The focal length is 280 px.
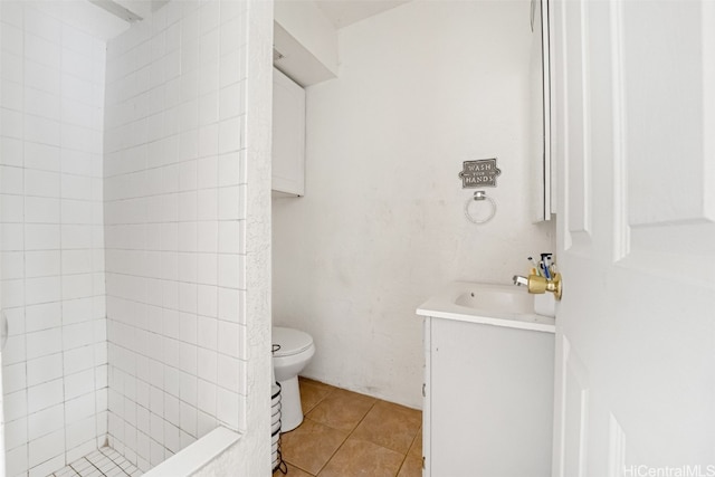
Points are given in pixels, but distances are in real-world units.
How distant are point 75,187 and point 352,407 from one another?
75.4 inches

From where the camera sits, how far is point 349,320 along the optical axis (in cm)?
203

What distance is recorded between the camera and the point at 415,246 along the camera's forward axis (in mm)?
1819

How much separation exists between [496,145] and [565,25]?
1062mm

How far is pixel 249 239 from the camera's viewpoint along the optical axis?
2.98 ft

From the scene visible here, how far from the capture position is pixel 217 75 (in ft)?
3.16

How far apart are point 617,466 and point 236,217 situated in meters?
0.96

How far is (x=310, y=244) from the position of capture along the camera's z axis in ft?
7.11

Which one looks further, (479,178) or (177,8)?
(479,178)

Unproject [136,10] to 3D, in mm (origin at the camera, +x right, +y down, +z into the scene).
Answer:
(-928, -958, 1183)

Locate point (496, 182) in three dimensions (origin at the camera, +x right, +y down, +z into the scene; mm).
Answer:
(785, -315, 1588)

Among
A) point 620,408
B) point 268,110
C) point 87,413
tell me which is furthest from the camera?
point 87,413

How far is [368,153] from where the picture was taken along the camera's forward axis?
1943 millimetres

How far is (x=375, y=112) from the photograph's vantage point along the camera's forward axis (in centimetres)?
192

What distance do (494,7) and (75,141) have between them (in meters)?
2.27

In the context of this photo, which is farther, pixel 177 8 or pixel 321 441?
pixel 321 441

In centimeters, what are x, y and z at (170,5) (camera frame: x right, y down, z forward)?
(-74, -92, 111)

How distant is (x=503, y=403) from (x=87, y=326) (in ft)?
5.99

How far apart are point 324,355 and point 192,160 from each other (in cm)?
164

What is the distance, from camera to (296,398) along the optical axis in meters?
1.65

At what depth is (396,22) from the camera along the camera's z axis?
185 cm

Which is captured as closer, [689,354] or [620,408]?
[689,354]

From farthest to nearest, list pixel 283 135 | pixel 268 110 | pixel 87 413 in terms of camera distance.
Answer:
pixel 283 135
pixel 87 413
pixel 268 110
